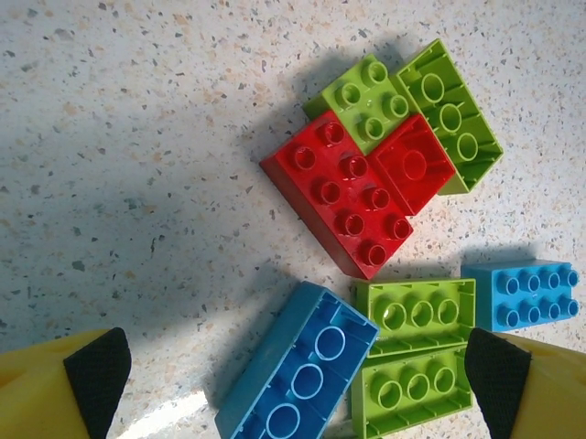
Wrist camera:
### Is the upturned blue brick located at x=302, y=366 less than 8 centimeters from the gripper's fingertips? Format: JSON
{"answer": true}

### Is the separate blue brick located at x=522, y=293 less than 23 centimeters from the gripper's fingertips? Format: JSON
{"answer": true}

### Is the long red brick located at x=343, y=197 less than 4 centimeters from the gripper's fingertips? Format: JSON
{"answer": false}

